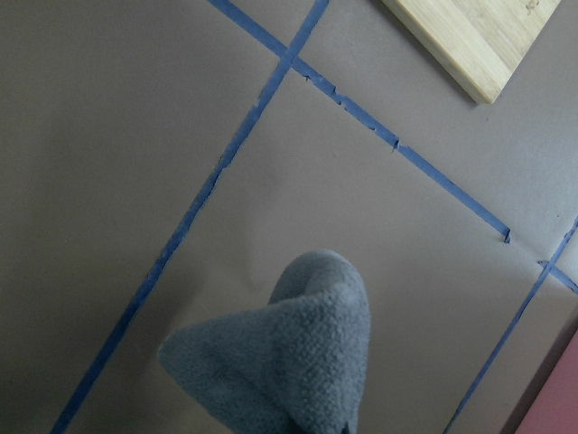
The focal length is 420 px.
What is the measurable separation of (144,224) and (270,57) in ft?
0.53

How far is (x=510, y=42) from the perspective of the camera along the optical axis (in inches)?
15.14

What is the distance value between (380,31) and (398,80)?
44 mm

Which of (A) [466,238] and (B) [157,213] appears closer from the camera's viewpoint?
(B) [157,213]

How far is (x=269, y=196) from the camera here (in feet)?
1.15

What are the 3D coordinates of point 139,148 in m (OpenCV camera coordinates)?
(-0.110, -0.052, 0.307)

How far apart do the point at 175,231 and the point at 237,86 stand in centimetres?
12.2

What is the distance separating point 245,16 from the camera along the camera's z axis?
0.31m

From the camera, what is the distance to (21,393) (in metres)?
0.32

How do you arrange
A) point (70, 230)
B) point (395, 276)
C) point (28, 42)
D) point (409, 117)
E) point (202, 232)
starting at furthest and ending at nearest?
point (395, 276)
point (409, 117)
point (202, 232)
point (70, 230)
point (28, 42)

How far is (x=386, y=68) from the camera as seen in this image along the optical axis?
1.186ft

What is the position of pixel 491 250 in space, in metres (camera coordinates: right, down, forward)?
(0.218, 0.034, 0.454)

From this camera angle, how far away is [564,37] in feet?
1.39

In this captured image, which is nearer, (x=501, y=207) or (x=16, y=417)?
(x=16, y=417)

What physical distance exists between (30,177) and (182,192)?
4.05 inches

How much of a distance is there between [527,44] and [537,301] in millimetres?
291

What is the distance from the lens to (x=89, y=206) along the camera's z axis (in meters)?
0.30

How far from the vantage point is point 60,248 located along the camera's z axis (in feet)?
1.00

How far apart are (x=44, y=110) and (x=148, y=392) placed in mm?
235

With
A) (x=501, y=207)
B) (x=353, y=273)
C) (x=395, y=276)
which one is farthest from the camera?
(x=501, y=207)

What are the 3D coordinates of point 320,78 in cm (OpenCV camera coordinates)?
(2.5, -11.5, 34.3)

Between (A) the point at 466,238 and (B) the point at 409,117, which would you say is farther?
(A) the point at 466,238

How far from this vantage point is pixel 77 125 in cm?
29.0
